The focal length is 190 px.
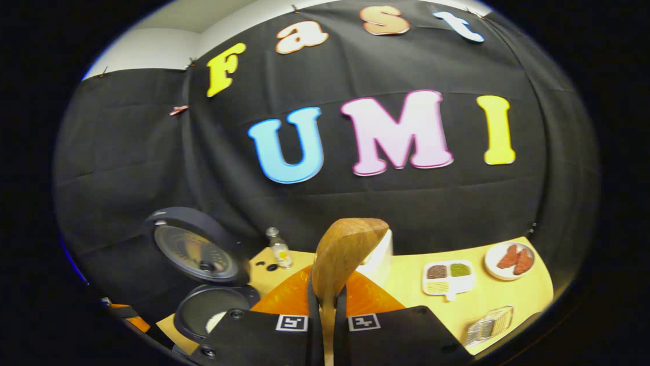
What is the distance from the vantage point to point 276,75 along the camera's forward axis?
636mm

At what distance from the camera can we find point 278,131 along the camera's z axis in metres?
0.69

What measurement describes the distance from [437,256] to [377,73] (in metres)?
0.77

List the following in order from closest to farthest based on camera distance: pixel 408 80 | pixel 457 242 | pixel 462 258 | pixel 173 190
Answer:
pixel 462 258
pixel 408 80
pixel 457 242
pixel 173 190

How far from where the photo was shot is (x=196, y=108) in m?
0.80

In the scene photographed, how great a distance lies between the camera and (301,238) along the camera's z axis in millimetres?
788

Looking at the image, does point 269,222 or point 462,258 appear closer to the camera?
point 462,258

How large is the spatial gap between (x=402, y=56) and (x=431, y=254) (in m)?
0.83

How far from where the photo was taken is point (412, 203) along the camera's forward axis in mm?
621

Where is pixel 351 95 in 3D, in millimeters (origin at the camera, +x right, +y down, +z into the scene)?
(96, -353, 590)

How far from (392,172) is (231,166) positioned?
705 millimetres

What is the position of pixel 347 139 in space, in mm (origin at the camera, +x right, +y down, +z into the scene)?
(80, -174, 635)

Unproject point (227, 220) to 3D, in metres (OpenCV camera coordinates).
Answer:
(-0.533, 0.230, 0.895)

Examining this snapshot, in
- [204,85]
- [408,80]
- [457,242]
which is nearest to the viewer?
[408,80]

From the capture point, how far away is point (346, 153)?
64.9 cm

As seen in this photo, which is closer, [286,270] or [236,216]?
[286,270]

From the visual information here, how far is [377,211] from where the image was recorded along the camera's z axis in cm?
66.6

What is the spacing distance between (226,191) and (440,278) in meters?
0.99

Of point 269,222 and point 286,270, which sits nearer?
point 286,270

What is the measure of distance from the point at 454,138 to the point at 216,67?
1224 millimetres

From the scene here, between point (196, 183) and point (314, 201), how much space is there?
2.443 feet

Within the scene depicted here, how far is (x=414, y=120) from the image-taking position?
553 mm

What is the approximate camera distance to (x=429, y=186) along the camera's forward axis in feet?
1.94
